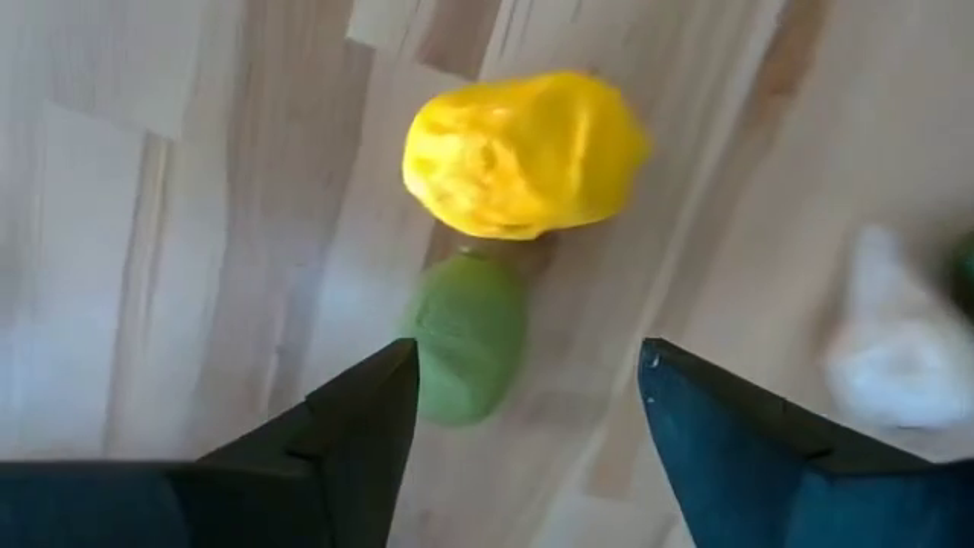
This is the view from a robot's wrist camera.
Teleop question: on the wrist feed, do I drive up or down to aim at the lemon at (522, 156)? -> Up
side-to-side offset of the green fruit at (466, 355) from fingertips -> 17 mm to the left
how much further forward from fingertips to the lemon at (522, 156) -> 25 mm
